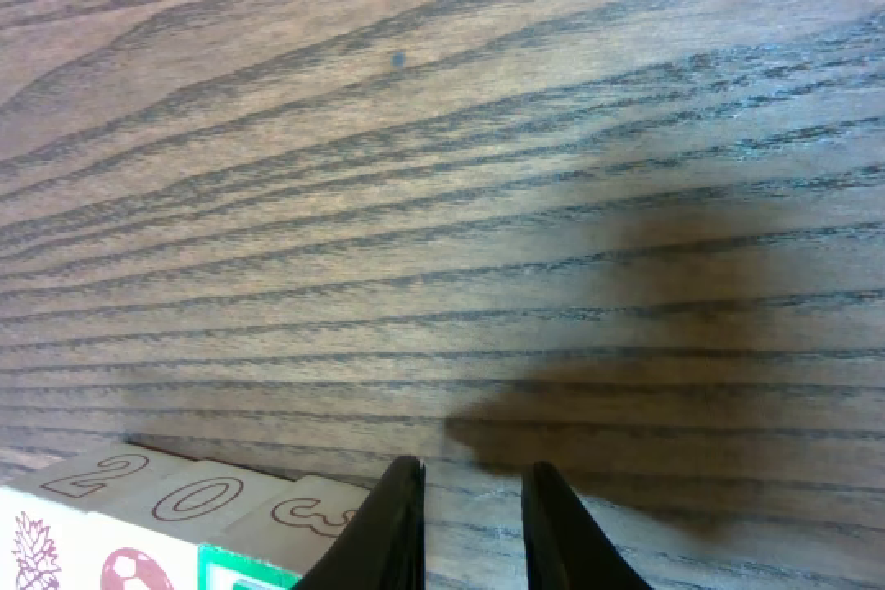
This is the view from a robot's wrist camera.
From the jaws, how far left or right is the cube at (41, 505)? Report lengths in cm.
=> 9.4 cm left
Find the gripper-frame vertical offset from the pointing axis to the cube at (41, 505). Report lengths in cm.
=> 1.6 cm down
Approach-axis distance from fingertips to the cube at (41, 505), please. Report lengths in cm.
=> 0.9 cm
